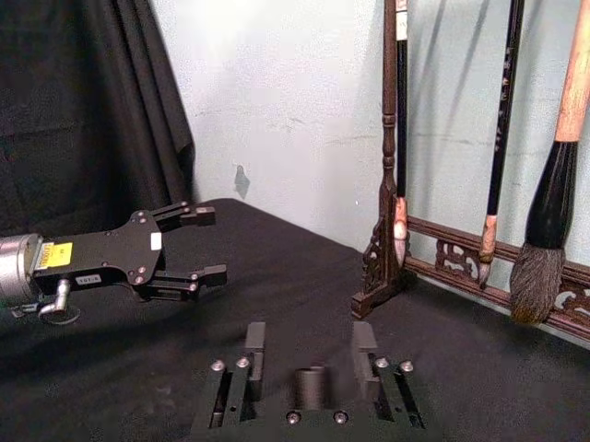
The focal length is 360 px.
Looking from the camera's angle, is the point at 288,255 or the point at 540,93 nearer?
the point at 540,93

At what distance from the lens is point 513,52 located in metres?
0.234

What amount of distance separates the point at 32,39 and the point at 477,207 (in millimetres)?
871

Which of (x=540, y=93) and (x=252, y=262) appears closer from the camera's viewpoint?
(x=540, y=93)

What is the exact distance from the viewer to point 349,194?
51.5cm

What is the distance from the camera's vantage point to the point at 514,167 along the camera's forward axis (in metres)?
0.325

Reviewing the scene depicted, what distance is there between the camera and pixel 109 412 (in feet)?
1.027

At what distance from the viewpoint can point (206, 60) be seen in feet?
2.362

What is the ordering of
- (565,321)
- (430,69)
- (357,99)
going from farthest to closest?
(357,99) > (430,69) > (565,321)

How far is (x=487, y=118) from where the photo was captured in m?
0.330

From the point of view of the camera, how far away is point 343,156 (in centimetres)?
50.2

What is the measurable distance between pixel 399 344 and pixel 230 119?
1.768ft

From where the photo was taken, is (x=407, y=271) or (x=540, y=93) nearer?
(x=540, y=93)

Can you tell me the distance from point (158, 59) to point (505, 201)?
31.31 inches

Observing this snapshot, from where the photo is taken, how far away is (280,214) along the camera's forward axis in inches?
26.86

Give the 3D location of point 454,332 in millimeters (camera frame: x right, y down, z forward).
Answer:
(160, 110, 356)

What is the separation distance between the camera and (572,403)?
0.274m

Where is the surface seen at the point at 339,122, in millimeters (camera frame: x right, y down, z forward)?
(63, -132, 488)

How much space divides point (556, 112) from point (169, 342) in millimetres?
420

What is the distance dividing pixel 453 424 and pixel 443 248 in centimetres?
14.9

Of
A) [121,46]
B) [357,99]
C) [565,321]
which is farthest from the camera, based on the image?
[121,46]

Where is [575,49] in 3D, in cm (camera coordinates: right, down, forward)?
(16.3, -9.9, 20.7)

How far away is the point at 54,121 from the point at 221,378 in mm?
852
